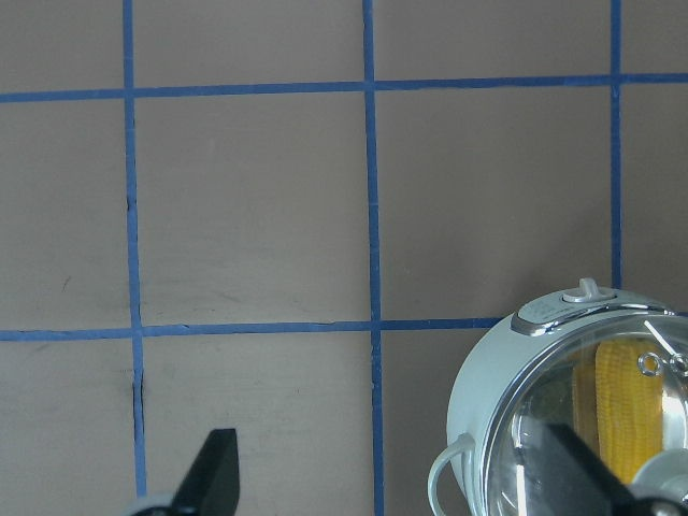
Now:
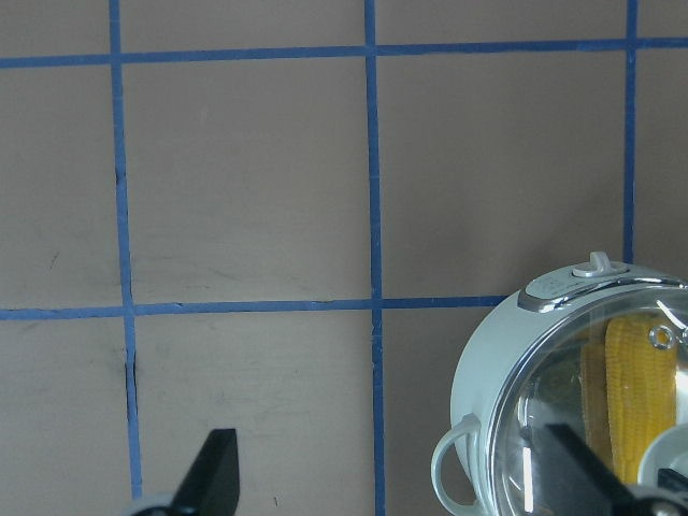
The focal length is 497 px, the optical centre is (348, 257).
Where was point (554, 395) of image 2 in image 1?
[546, 414]
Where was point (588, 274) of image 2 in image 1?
[577, 300]
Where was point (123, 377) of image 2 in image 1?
[130, 397]
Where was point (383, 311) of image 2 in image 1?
[382, 332]
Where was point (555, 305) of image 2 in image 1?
[546, 329]
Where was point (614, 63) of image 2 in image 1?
[599, 98]
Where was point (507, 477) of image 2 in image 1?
[501, 495]
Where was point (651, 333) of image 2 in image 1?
[640, 360]
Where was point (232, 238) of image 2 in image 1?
[238, 262]
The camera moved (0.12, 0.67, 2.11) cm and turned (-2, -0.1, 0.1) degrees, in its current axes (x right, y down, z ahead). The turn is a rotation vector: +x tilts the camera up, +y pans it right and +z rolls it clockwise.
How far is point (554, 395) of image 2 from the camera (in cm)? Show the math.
Match in image 1: (546, 414)
Lens distortion: small
Corrected for the turn = (546, 414) rotated by (2, 0.1, -0.1) degrees = (545, 395)
Parallax in x = 545 - 554 = -9 px, too small to triangulate
Estimated depth ≈ 42.8 cm
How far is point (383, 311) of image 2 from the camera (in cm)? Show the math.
Match in image 1: (382, 332)
Lens distortion: small
Corrected for the turn = (382, 332) rotated by (2, 0.1, -0.1) degrees = (383, 314)
Parallax in y = 314 - 311 = 3 px, too small to triangulate
Estimated depth ≈ 47.8 cm
